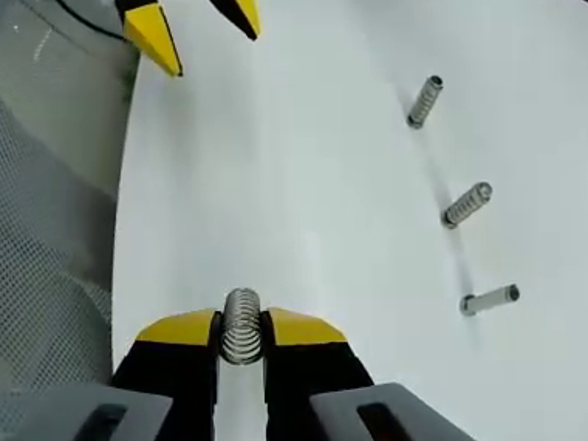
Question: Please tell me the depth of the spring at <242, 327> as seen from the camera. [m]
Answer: about 0.120 m

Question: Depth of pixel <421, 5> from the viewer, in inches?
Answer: about 14.4 in

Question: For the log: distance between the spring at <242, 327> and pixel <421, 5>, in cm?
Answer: about 46.3 cm

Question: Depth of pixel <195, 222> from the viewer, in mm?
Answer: about 240 mm

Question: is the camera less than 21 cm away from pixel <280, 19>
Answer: nope

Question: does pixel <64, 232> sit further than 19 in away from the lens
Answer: nope

